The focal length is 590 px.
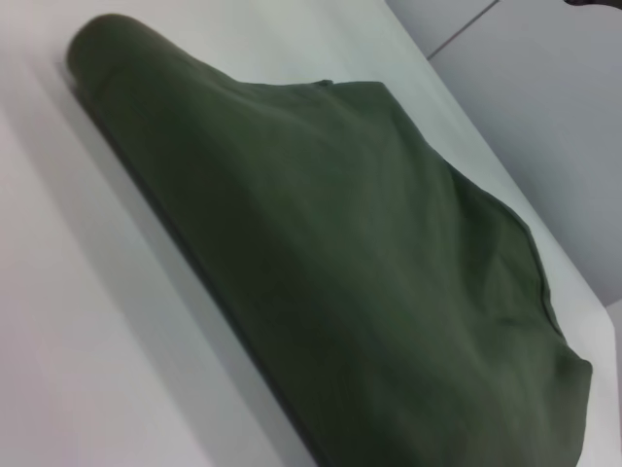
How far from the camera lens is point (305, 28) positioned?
1.471 ft

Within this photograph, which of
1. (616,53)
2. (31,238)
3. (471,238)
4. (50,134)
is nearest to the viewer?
(31,238)

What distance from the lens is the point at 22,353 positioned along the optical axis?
146 mm

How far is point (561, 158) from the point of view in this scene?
0.733 metres

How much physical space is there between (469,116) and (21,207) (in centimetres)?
68.1

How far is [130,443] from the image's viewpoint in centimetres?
15.4

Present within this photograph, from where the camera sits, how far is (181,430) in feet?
0.548

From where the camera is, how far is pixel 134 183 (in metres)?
0.210

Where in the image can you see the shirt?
(369, 273)

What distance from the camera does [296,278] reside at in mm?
192

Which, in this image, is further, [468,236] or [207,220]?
[468,236]

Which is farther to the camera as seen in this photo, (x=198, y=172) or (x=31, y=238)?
(x=198, y=172)

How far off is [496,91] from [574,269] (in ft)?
0.780

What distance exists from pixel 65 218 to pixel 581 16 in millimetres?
695

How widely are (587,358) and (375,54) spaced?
33.9 centimetres

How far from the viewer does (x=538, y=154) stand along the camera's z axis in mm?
743

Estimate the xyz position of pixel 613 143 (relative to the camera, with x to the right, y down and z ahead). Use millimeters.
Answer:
(366, -112, 709)

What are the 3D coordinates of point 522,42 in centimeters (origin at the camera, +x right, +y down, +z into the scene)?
(26.3, -23.7, 72.4)
